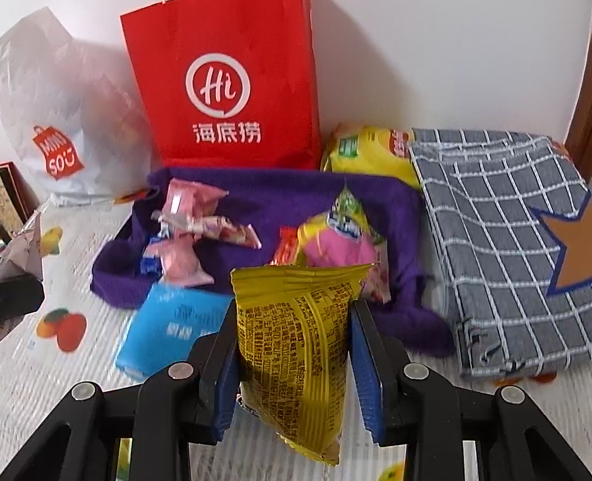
depth margin the surface at (115, 134) over the surface at (570, 223)	9.5 cm
the surface at (120, 300) distance from viewpoint	30.9 cm
the surface at (304, 44) to the surface at (118, 161) dist	31.0 cm
line length the surface at (559, 263) to the surface at (498, 198)	11.7 cm
the surface at (498, 198) z-depth	35.9 cm
the surface at (559, 263) range from camera	28.7 cm
